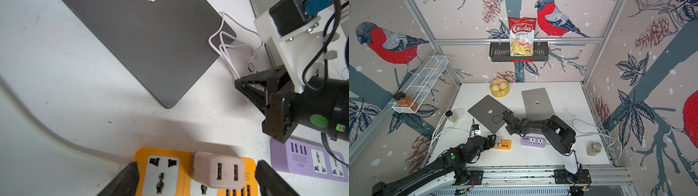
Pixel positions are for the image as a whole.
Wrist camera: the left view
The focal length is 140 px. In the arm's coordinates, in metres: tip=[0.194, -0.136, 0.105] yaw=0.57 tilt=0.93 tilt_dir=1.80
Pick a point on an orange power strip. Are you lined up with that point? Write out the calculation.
Orange power strip: at (163, 153)
Spot straight below the gripper: (169, 160)
Error right in the picture ≈ -0.008 m
Error up in the picture ≈ 0.006 m
Picture right, in the arm's axes = (cos(yaw), sin(yaw)) = (cos(0.57), sin(0.57)) = (0.842, 0.540)
Picture up, in the arm's axes = (-sin(yaw), cos(yaw)) = (-0.540, 0.842)
Move = error right · picture right + error up · picture up = -0.008 · (0.842, 0.540) + 0.006 · (-0.540, 0.842) = (-0.010, 0.001) m
Goal = tip + move = (0.194, -0.136) + (-0.010, 0.001) = (0.184, -0.135) m
Distance to move = √((-0.010)² + 0.001²) = 0.010 m
Lined up (within 0.02 m)? 0.010 < 0.02, so yes
